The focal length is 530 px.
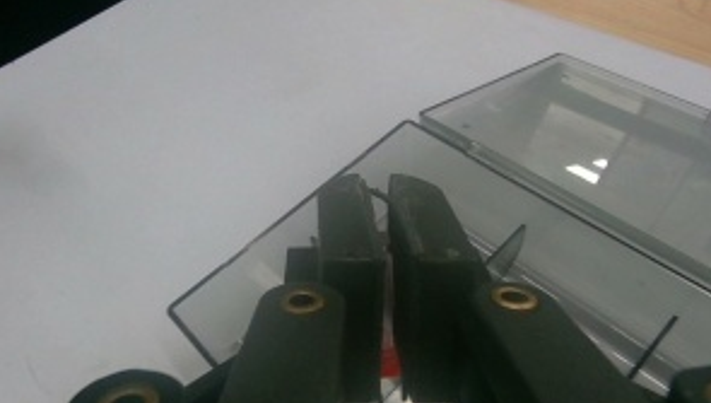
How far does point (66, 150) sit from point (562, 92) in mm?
285

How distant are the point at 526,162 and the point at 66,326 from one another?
0.227 m

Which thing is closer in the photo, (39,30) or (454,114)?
(454,114)

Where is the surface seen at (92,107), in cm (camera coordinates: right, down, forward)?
(-16.8, -6.0, 33.0)

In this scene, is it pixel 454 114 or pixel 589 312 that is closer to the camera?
pixel 589 312

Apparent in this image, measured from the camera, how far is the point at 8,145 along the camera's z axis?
316mm

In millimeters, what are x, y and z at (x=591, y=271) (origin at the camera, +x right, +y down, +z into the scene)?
(85, 26, 191)

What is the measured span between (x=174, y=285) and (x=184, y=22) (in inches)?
8.89

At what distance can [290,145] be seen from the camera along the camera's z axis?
0.285m

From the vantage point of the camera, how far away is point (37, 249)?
0.852 feet

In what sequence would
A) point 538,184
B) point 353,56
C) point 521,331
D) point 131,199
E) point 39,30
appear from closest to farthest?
point 521,331 → point 538,184 → point 131,199 → point 353,56 → point 39,30

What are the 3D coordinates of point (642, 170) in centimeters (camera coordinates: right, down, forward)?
(13.1, -1.4, 24.5)

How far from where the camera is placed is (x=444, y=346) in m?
0.081

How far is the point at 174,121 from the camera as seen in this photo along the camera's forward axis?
311 mm

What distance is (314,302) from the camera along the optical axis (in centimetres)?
7.6

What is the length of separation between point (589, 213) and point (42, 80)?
1.169 feet

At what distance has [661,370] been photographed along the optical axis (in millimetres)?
185

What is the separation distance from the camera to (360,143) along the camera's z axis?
0.279m

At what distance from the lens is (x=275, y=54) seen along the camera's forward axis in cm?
34.2

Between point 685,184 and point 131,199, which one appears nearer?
point 685,184

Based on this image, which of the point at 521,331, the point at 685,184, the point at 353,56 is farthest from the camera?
the point at 353,56

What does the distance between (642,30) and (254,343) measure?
1.200ft

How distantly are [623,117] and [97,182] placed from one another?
0.916 ft
